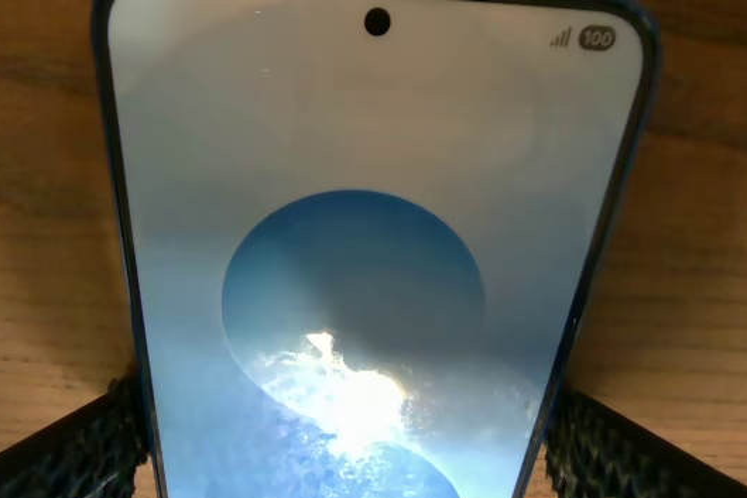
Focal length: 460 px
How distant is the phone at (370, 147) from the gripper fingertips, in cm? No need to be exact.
Something like 6 cm.
